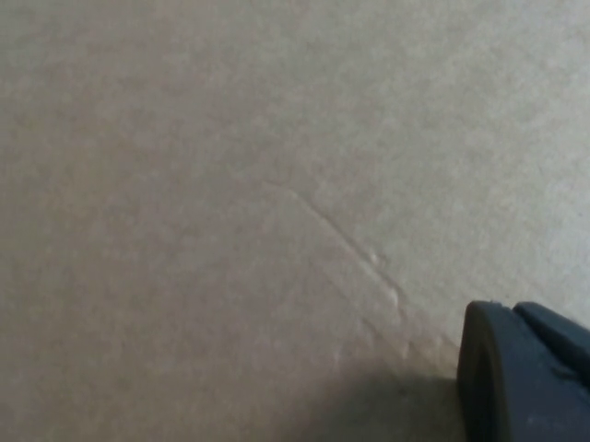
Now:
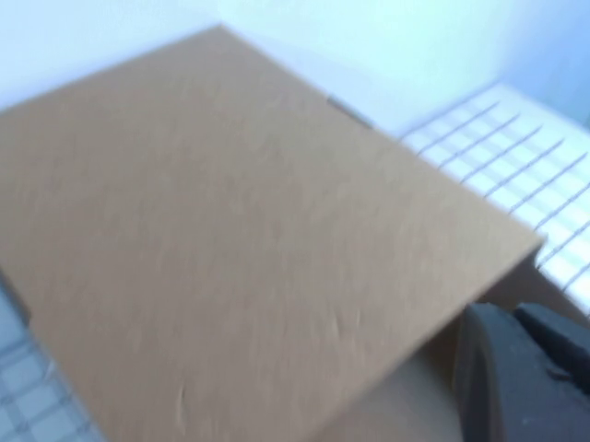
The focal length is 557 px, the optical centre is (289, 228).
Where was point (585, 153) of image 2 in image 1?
out of view
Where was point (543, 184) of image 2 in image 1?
out of view
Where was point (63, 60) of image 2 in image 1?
out of view
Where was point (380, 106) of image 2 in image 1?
out of view
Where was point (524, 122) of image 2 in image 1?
out of view
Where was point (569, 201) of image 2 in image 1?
out of view
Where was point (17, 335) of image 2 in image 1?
out of view
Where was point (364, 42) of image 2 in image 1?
out of view
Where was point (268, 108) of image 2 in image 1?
out of view
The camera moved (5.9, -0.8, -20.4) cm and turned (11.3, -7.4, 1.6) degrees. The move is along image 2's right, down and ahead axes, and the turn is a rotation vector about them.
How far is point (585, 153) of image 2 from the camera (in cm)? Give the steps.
Match in image 1: out of view, so can't triangulate
Estimated depth ≈ 82.3 cm
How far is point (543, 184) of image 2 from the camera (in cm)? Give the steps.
Match in image 1: out of view, so can't triangulate
Estimated depth ≈ 78.1 cm
